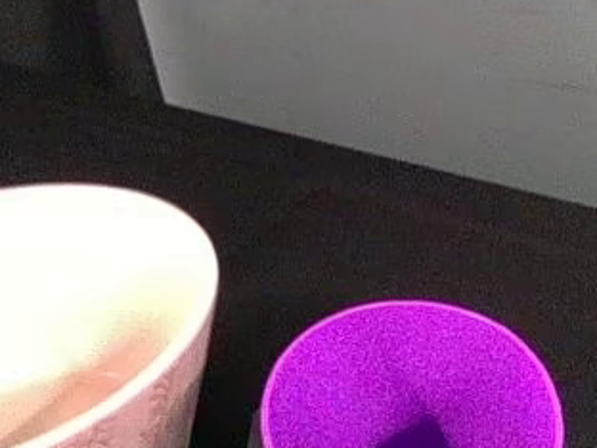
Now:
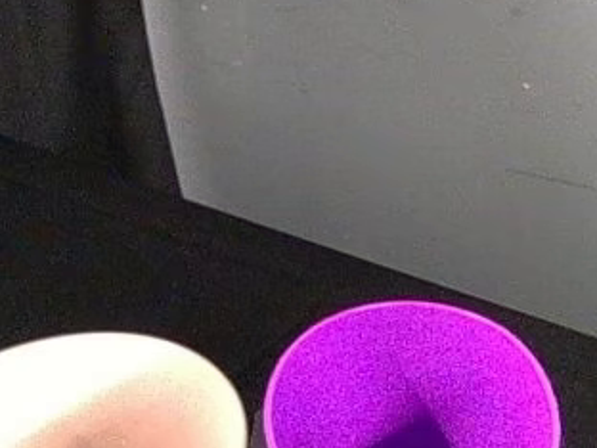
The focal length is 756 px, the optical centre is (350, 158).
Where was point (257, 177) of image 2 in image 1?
[250, 107]
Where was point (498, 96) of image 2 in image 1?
out of view
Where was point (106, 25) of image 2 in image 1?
out of view
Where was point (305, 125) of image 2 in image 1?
[298, 46]
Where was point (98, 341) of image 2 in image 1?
[51, 203]
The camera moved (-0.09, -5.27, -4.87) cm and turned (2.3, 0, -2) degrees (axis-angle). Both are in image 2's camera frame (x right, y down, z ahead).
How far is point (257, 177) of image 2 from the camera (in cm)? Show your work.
Match in image 1: (250, 107)
Lens distortion: small
Corrected for the turn = (250, 107) rotated by (-2.3, 0, 2) degrees = (252, 134)
Parallax in y = 134 - 177 = -43 px
Pixels from centre = 134 - 158 = -24 px
Depth = (focal length × move down - pixels from centre × move ahead) / parallax = (756 × (-5.27) - (-24) × (-4.87)) / (-43) = (-3984.12 - 116.88) / (-43) = -4101 / (-43) = 95.4 cm
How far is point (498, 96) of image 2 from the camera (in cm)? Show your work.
Match in image 1: out of view, so can't triangulate
Depth ≈ 73.5 cm
